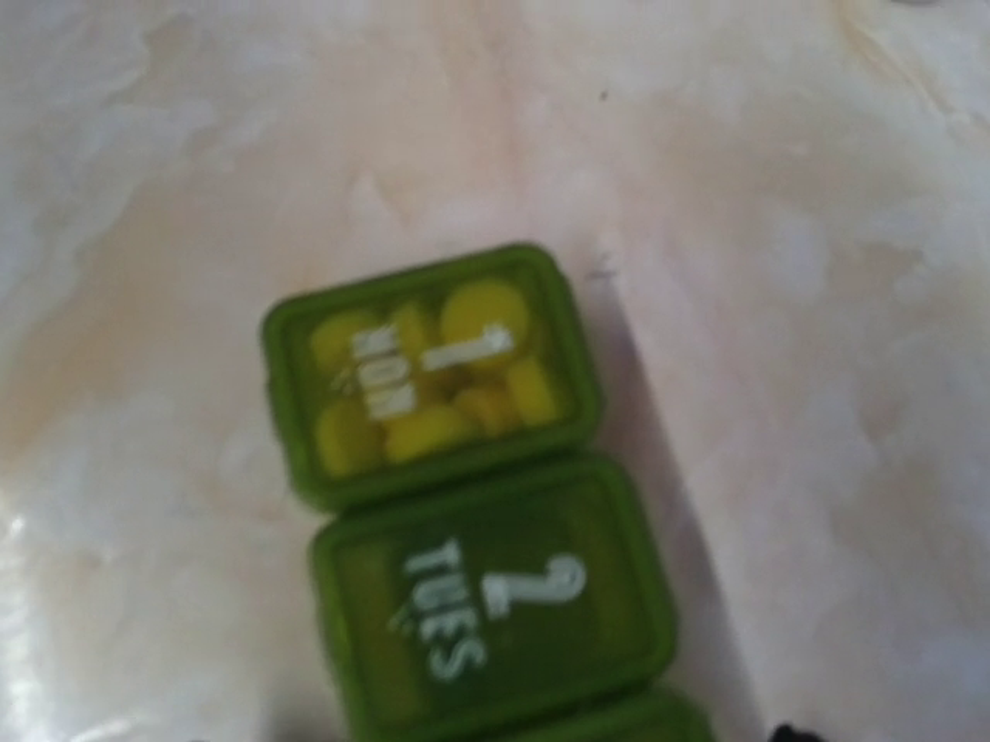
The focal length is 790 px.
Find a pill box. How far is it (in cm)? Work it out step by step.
Pixel: (418, 379)
Endpoints: (275, 415), (584, 337)
Apparent size = sqrt((584 - 275)^2 + (415 - 337)^2) = 319 px
Real size ≈ 4.1 cm
Distance from the camera = focal length * real size / apparent size = 790 * 4.1 / 319 = 10.2 cm
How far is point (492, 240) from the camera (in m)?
0.131
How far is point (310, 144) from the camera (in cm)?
13.4
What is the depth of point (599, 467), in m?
0.095
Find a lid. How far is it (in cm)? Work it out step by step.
Pixel: (486, 606)
Endpoints: (329, 648), (656, 561)
Apparent size = sqrt((656 - 329)^2 + (648 - 561)^2) = 338 px
Real size ≈ 4.0 cm
Distance from the camera = focal length * real size / apparent size = 790 * 4.0 / 338 = 9.3 cm
